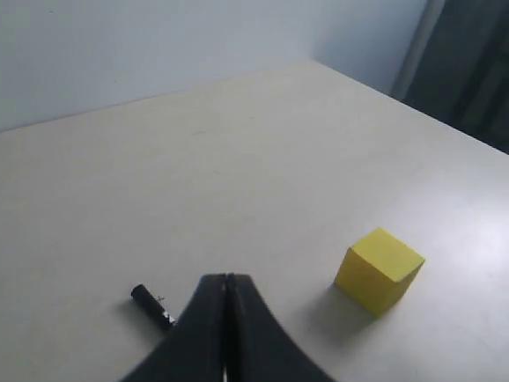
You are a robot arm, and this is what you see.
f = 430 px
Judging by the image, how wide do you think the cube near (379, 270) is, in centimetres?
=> approximately 7.4 centimetres
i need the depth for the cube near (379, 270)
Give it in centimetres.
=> approximately 44.6 centimetres
